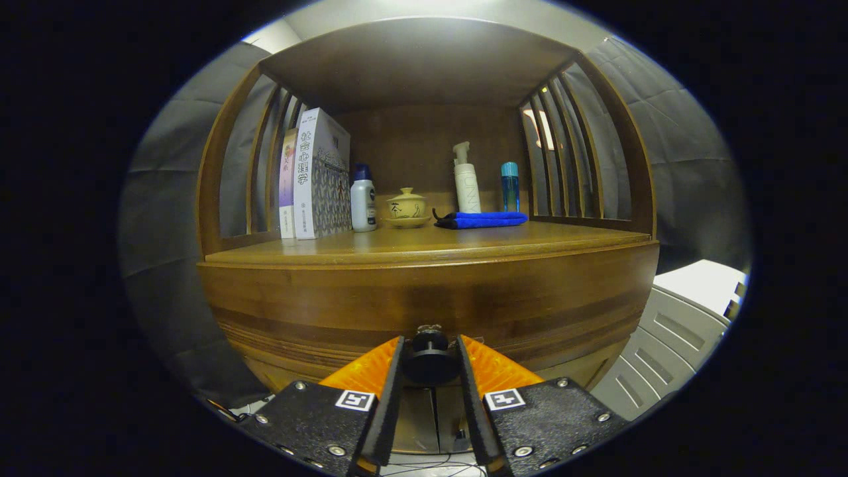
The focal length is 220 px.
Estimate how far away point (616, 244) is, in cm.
15.8
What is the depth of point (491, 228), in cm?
30.6
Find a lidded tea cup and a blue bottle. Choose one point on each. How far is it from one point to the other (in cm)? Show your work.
Lidded tea cup: pixel (407, 207), depth: about 36.7 cm
Blue bottle: pixel (510, 187), depth: about 39.8 cm
Difference across the image: about 20.7 cm
Depth difference = 39.8 - 36.7 = 3.1 cm
Distance = sqrt(difference across the image^2 + depth difference^2) = sqrt(20.7^2 + 3.1^2) = 20.9 cm
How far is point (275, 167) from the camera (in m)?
0.28
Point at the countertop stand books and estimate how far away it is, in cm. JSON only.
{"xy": [315, 175], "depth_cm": 27.4}
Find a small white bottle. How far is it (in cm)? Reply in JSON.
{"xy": [363, 203], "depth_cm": 34.8}
